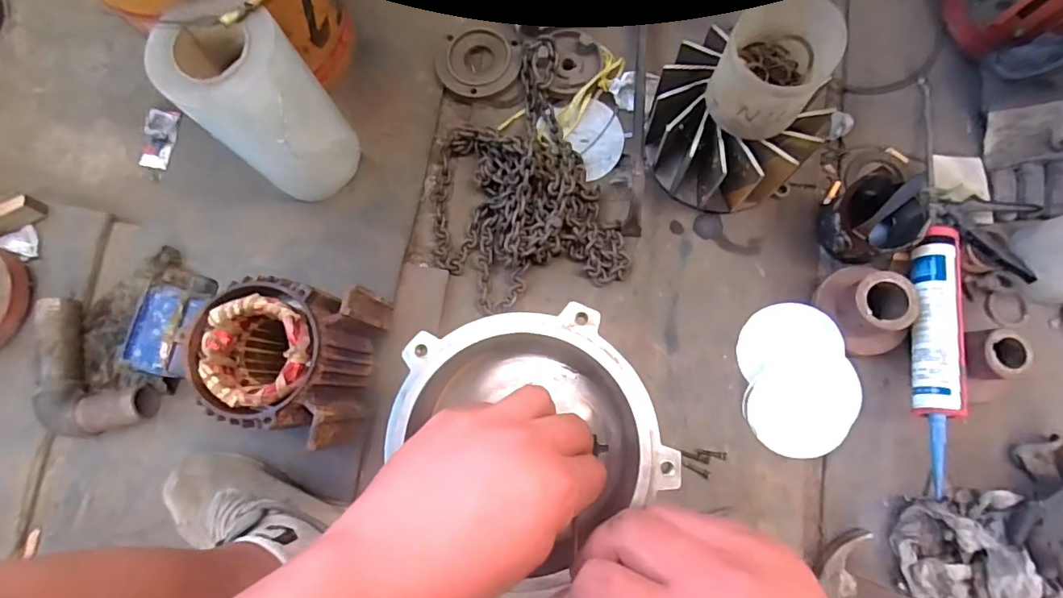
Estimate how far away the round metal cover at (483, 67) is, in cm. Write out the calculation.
Edge pixels: (435, 62), (519, 62)
Actual size ≈ 12.8 cm
Apparent size = 519 − 435 = 84 px
Focal length ≈ 530 px
Distance = focal length × actual size ÷ apparent size = 530 × 12.8 ÷ 84 = 80.8 cm
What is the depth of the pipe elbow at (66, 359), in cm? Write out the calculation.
Edge pixels: (72, 298), (72, 436)
Actual size ≈ 18.5 cm
Apparent size = 436 − 298 = 138 px
Distance = focal length × actual size ÷ apparent size = 530 × 18.5 ÷ 138 = 71.1 cm
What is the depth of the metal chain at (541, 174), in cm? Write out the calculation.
Edge pixels: (525, 40), (611, 282)
Actual size ≈ 36.1 cm
Apparent size = √((611 − 525)² + (282 − 40)²) = 257 px
Distance = focal length × actual size ÷ apparent size = 530 × 36.1 ÷ 257 = 74.4 cm
